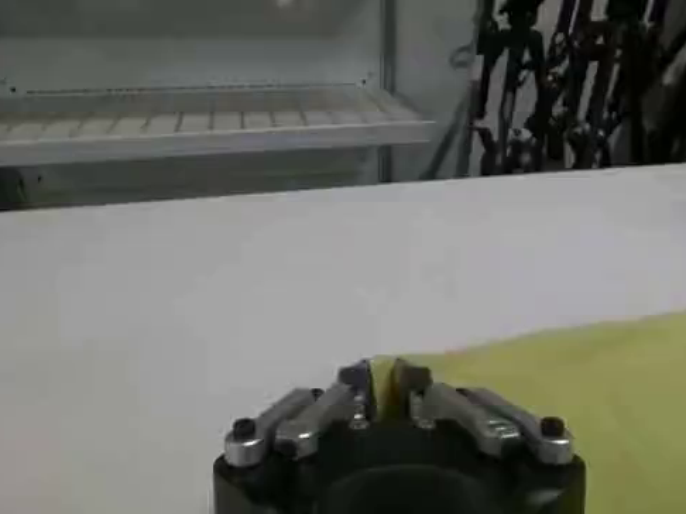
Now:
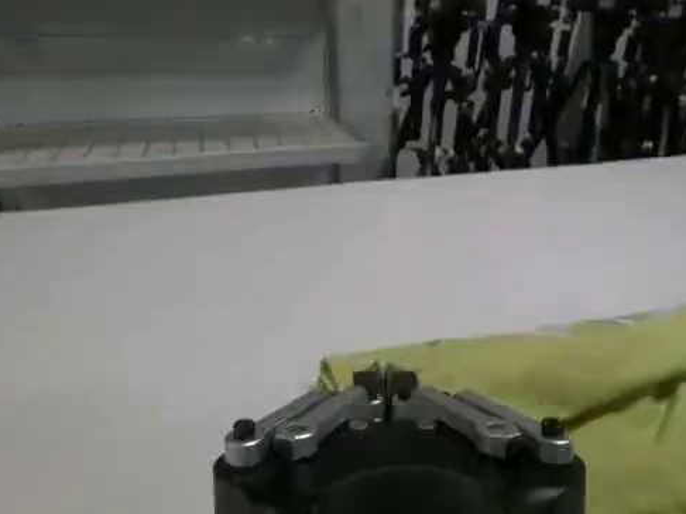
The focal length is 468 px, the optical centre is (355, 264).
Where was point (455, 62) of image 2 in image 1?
[537, 27]
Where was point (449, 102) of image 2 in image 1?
[528, 74]
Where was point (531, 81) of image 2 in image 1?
[621, 51]
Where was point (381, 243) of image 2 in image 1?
[509, 282]
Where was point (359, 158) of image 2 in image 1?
[416, 139]
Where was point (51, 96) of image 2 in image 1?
[76, 60]
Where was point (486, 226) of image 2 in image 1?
[647, 256]
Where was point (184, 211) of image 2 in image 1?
[227, 217]
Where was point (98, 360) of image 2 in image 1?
out of view
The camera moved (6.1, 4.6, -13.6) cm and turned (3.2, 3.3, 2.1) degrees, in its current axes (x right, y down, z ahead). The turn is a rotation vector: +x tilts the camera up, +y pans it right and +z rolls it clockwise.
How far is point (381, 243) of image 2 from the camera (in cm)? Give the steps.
Same point in image 1: (509, 282)
Lens distortion: small
With the camera's turn undone = (509, 282) rotated by (-3.2, -3.3, -2.1) degrees = (481, 303)
Disparity in x = 481 - 381 = 100 px
Pixels from centre = 481 - 355 = 126 px
Depth = (focal length · move right - pixels from centre · move ahead) / disparity = (468 · 6.1 - 126 · (-13.6)) / 100 = (2854.8 - (-1713.6)) / 100 = 4568.4 / 100 = 45.7 cm
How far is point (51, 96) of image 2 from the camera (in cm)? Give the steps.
Same point in image 1: (76, 60)
Lens distortion: small
With the camera's turn undone = (76, 60) rotated by (-3.2, -3.3, -2.1) degrees = (38, 94)
Disparity in x = 38 - 51 = -13 px
Pixels from centre = 38 - 355 = -317 px
Depth = (focal length · move right - pixels from centre · move ahead) / disparity = (468 · 6.1 - (-317) · (-13.6)) / (-13) = (2854.8 - 4311.2) / (-13) = -1456.4 / (-13) = 112.0 cm
